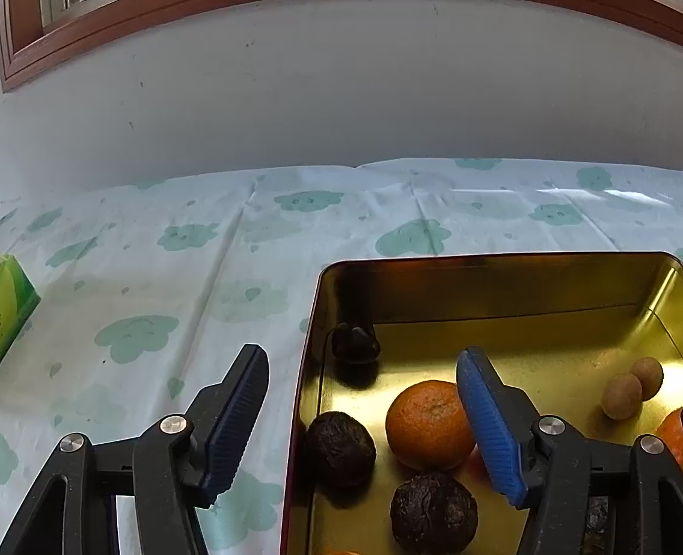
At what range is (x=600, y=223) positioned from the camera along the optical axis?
0.958 feet

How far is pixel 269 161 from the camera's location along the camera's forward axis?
0.551 metres

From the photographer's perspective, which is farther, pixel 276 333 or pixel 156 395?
pixel 276 333

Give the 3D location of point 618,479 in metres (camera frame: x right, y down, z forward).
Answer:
(0.060, 0.046, 0.055)

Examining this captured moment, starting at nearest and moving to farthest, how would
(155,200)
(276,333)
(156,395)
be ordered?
1. (156,395)
2. (276,333)
3. (155,200)

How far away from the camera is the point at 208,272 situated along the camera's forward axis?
10.93 inches

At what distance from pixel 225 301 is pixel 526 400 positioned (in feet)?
0.694

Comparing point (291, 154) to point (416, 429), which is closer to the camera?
point (416, 429)

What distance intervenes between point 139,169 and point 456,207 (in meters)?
0.531

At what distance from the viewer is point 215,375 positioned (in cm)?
20.1

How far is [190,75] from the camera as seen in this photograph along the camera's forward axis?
46.9cm

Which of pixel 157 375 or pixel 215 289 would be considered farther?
pixel 215 289

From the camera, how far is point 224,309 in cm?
24.5

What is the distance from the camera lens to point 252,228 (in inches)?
12.85

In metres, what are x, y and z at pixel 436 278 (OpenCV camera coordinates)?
(0.051, 0.001, 0.194)

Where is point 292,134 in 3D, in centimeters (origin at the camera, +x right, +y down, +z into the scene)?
(-7.6, -21.4, 52.5)

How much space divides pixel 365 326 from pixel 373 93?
1.339ft

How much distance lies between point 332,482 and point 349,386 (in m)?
0.066

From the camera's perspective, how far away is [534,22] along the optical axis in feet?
1.288

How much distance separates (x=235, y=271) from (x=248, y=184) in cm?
15.6

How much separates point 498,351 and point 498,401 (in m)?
0.124

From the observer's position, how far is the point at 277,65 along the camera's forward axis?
0.462 metres

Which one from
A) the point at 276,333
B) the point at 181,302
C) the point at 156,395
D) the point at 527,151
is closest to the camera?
the point at 156,395
